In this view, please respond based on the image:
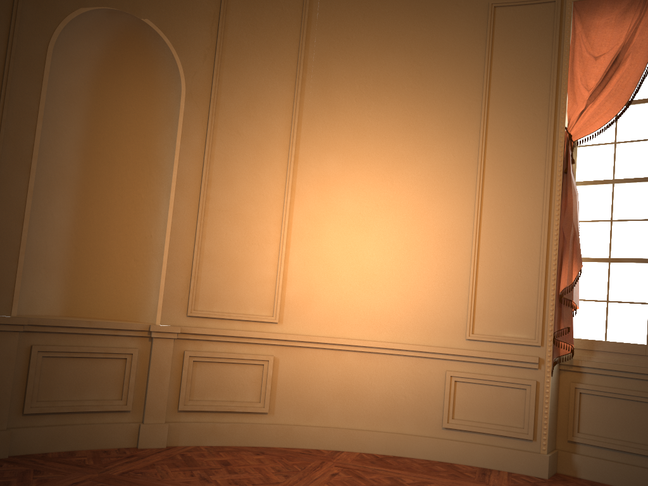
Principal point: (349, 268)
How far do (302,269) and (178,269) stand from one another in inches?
38.0

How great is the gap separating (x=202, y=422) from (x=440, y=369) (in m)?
1.90

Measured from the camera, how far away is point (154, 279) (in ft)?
14.1

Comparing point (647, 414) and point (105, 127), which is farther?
point (105, 127)

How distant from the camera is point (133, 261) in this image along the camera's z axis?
174 inches

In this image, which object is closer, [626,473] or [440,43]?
[626,473]

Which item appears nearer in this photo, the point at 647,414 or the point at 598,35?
the point at 647,414

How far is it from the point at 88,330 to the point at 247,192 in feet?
5.10

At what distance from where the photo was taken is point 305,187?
4610mm

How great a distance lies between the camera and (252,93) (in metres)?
4.54

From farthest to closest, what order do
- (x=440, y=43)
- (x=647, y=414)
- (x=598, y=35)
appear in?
(x=440, y=43), (x=598, y=35), (x=647, y=414)

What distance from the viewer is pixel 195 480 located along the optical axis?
342 cm

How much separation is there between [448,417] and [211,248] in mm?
2291

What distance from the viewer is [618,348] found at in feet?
13.9

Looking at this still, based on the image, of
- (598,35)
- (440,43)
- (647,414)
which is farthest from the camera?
(440,43)

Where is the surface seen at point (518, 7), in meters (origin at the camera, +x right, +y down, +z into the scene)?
(1.39, -2.16, 4.64)

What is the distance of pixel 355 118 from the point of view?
15.4ft

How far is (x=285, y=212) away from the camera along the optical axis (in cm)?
455

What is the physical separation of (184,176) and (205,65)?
2.95ft

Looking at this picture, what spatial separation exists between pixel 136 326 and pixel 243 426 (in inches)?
44.0

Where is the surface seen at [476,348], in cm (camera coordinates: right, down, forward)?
(100, 64, 446)

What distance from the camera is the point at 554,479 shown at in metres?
4.17

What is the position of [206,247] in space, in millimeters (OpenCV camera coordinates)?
(-1112, -169, 4353)
